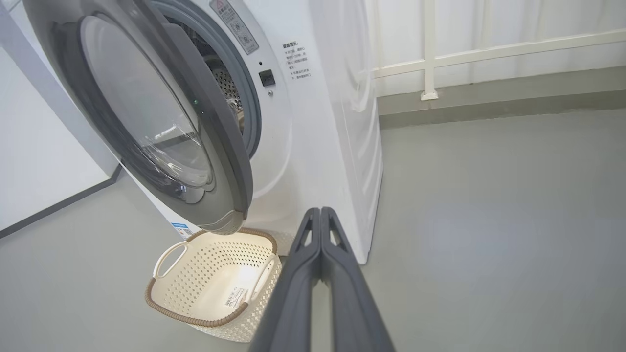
Looking at this photo, what's the depth of point (156,192)?
Answer:
20.7 in
At what distance from the camera does point (171,73) appear?
Answer:
9.0 in
Point (80,202) is how far from the camera?
Answer:
52.4 in
What's the length of the vector from point (171,73) to point (138,160)?
Answer:
15.0 in
i need the depth for point (418,83)
Answer:
40.7 in
